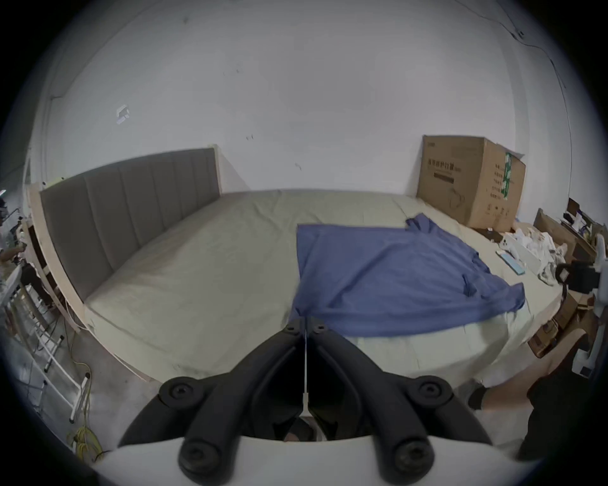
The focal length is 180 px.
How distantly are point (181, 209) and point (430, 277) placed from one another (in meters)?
1.06

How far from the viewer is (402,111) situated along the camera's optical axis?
0.94 metres

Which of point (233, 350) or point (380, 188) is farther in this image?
point (380, 188)

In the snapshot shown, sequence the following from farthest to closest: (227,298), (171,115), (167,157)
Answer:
1. (171,115)
2. (167,157)
3. (227,298)

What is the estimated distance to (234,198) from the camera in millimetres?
1063

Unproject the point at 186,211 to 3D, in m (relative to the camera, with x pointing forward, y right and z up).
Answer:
(0.823, -0.625, 0.171)

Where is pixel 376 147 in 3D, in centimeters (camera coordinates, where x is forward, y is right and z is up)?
(109.6, 51.2, 68.6)

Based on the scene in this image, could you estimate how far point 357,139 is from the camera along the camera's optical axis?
1.08 m

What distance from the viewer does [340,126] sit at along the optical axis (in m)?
1.04

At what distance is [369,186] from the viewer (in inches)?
48.65

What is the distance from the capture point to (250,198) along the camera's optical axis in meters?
1.04

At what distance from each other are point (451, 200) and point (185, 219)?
1.49 meters

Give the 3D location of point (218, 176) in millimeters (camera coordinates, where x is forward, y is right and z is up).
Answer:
(1165, -630, 494)

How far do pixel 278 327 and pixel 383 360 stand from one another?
0.18 metres

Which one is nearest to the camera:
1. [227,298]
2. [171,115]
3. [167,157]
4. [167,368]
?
[167,368]

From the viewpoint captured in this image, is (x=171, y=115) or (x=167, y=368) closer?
(x=167, y=368)

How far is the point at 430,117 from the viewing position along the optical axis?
0.92 meters

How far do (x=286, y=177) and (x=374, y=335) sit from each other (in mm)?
1174

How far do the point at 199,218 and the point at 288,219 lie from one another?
454 millimetres

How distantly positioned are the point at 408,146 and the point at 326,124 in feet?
2.06

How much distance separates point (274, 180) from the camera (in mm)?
1235

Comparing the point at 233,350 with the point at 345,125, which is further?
the point at 345,125

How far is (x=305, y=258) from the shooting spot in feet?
1.53
